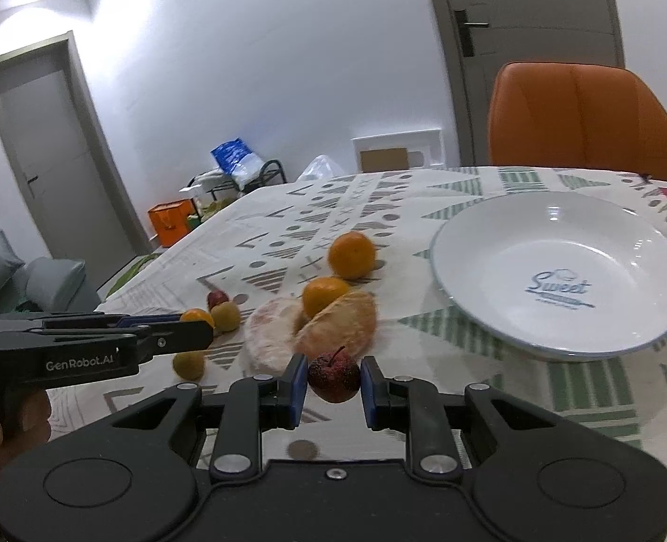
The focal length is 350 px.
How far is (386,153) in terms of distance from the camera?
65.03 inches

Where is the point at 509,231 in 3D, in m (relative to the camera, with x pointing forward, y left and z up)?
(0.283, -0.156, 0.035)

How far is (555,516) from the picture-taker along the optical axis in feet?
0.12

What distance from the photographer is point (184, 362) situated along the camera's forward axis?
243 mm

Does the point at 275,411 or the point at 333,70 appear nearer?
the point at 275,411

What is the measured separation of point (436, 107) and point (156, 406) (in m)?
1.70

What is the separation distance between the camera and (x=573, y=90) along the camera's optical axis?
0.55 m

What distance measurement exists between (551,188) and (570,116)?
37.6 centimetres

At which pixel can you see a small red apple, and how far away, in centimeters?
(334, 376), 12.3 centimeters

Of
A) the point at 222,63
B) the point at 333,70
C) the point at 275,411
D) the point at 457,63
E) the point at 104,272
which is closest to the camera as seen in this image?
the point at 275,411

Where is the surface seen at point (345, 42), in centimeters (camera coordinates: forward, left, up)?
(144.4, -5.3, 110.4)

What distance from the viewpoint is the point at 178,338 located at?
0.549 feet

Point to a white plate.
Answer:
(506, 325)

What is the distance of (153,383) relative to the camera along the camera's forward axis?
25.3 cm

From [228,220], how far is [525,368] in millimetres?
476

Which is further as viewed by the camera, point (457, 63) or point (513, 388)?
point (457, 63)

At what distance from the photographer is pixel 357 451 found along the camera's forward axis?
0.17m

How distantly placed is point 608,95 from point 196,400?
0.86m

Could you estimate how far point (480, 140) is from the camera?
147.8 centimetres
